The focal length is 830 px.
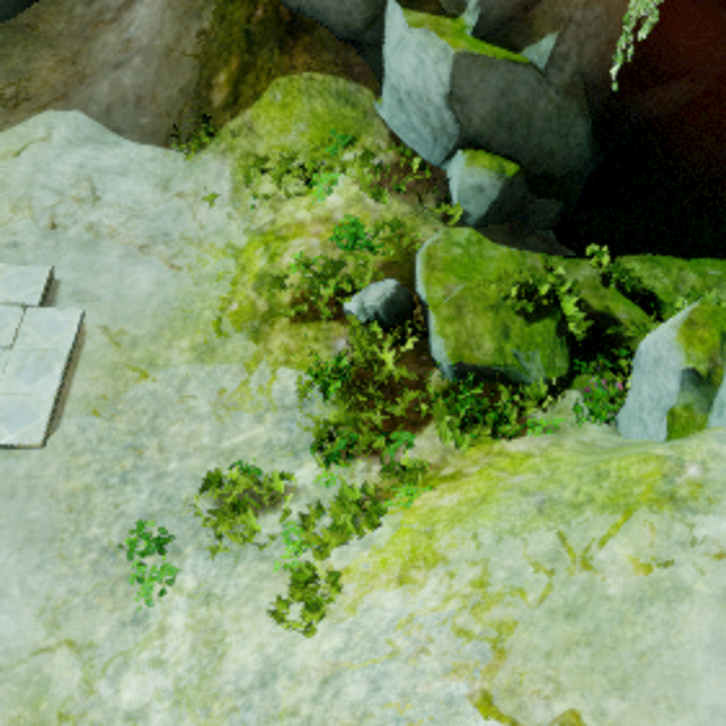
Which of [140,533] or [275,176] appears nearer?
[140,533]

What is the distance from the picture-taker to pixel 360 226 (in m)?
13.5

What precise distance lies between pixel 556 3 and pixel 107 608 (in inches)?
413

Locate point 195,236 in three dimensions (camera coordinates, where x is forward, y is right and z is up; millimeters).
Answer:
(14854, -2699, 2159)

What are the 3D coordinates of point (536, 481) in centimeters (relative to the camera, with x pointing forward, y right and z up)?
(879, 192, -129)

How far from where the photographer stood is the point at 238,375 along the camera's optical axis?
509 inches

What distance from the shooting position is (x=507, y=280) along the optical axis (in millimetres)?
12421

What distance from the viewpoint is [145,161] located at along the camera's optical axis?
15.9m

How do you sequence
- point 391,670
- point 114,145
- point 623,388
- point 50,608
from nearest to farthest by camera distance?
point 391,670
point 50,608
point 623,388
point 114,145

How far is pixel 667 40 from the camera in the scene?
14.4m

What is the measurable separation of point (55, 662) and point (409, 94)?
31.5ft

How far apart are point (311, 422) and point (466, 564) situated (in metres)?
4.64

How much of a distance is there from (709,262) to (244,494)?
30.2 feet

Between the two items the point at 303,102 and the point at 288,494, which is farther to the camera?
the point at 303,102

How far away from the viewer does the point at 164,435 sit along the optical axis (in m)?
12.6

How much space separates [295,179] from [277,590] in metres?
7.40

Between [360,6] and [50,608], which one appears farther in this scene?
[360,6]

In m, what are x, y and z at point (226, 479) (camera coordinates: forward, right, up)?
(11.94, -1.76, -1.60)

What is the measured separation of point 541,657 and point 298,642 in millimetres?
3304

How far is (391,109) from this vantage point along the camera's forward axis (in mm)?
14327

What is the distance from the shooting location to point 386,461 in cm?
1156

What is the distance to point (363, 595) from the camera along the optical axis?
29.9ft

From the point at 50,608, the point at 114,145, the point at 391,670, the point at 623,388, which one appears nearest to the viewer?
the point at 391,670
